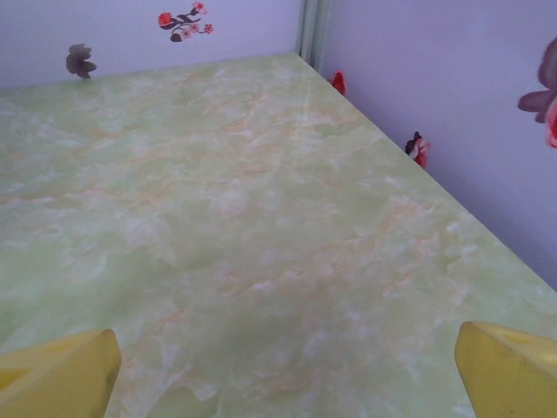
Prompt: What's the depth of point (199, 59) in this frame in inches?
Response: approximately 18.8 inches

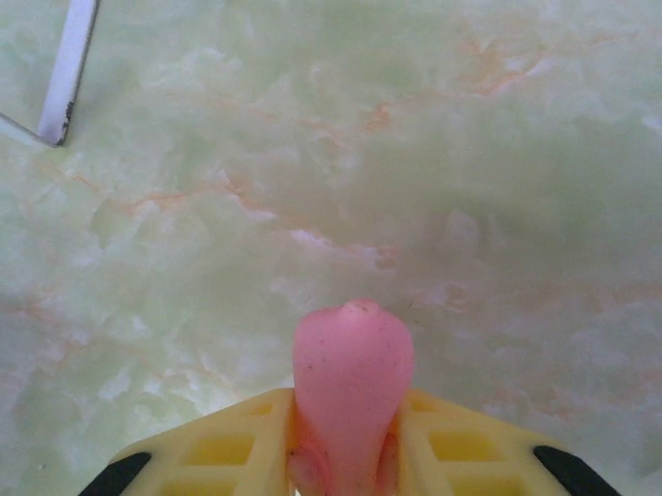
Prompt: What's the depth of point (91, 412) in this frame in inches?
Response: approximately 6.0 inches

